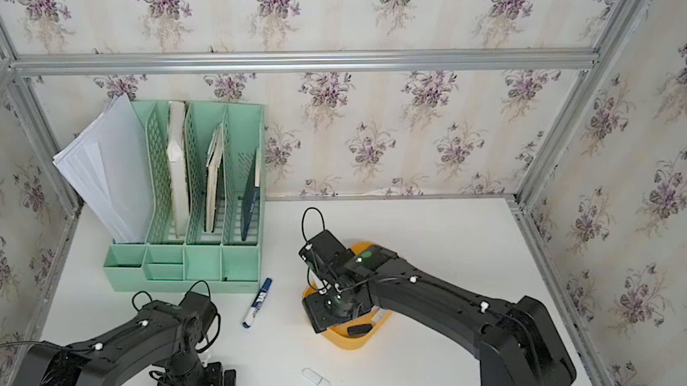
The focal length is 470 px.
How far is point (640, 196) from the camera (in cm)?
89.9
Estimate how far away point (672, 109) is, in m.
0.829
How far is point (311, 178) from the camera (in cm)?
123.6
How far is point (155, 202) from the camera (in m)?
1.086
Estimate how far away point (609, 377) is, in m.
0.979
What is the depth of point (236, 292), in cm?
104.0
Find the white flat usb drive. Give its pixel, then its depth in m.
(368, 379), 0.923 m
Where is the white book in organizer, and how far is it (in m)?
(178, 147), 0.945 m
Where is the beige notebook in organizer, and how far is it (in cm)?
(216, 149), 103.0 cm
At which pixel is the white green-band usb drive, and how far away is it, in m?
(321, 364), 0.930 m
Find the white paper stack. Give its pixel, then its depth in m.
(109, 163), 0.971 m
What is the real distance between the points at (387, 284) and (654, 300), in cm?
60.5
